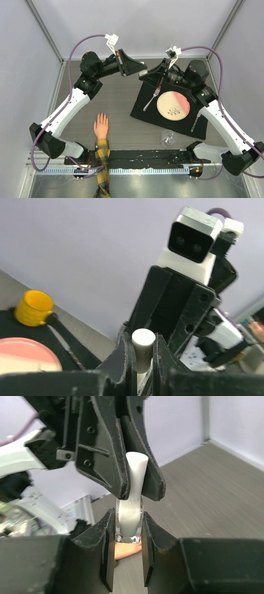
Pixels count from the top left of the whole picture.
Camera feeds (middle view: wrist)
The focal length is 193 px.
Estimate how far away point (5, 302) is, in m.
0.605
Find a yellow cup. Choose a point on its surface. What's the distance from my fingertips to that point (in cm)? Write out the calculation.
Where the fingertips would meet: at (143, 336), depth: about 14.9 cm
Yellow cup: at (34, 308), depth: about 56.3 cm
Forward = object depth - fingertip depth = 56.3 - 14.9 = 41.4 cm
Right of the fingertips: about -33.3 cm
Down from the fingertips: about -3.3 cm
Straight-line distance = sqrt(forward^2 + right^2 + down^2) = sqrt(41.4^2 + (-33.3)^2 + (-3.3)^2) = 53.2 cm
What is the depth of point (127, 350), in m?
0.102
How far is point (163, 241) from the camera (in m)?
0.654
